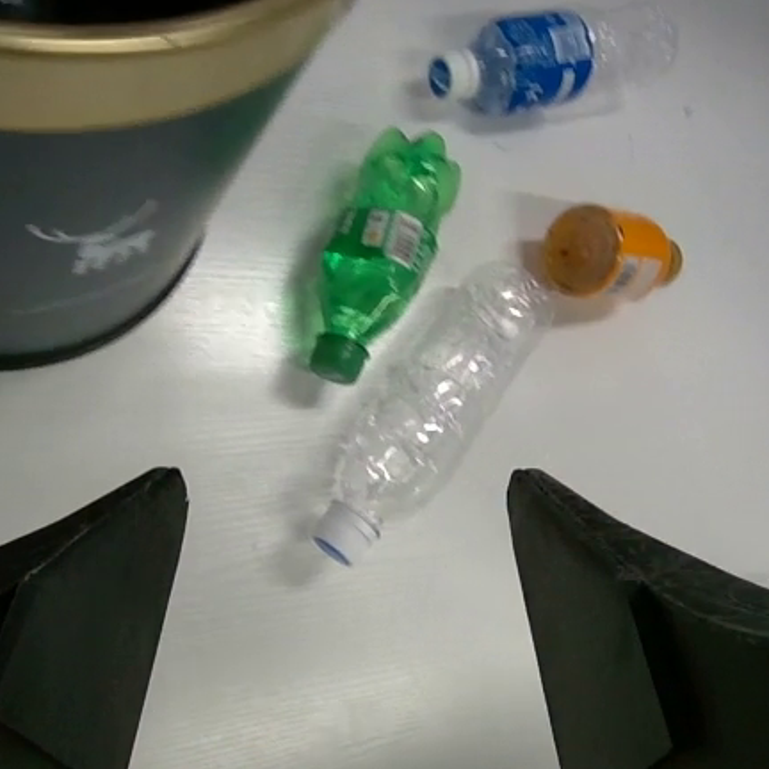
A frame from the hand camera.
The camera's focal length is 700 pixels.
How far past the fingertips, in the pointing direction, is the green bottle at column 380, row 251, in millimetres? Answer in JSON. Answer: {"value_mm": 227}
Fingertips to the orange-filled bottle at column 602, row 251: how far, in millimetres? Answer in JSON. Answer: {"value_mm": 364}
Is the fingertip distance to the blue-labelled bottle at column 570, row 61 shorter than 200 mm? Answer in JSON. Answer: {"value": false}
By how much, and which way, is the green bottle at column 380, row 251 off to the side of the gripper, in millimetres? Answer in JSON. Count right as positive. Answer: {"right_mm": 11}
